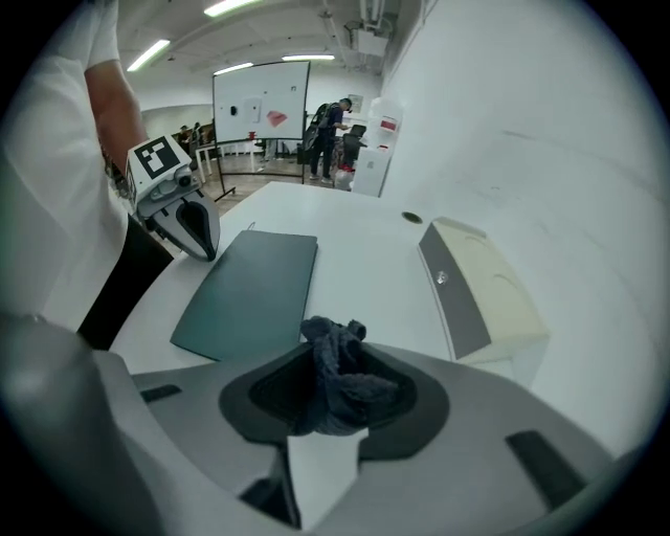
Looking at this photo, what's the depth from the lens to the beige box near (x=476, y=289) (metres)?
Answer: 0.153m
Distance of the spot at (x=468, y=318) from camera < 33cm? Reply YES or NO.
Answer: YES
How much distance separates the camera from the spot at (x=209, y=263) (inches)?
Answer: 8.5in
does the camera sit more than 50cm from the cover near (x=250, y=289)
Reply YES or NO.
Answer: NO
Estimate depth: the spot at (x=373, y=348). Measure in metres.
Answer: 0.089m
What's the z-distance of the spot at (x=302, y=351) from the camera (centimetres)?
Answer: 8.9cm
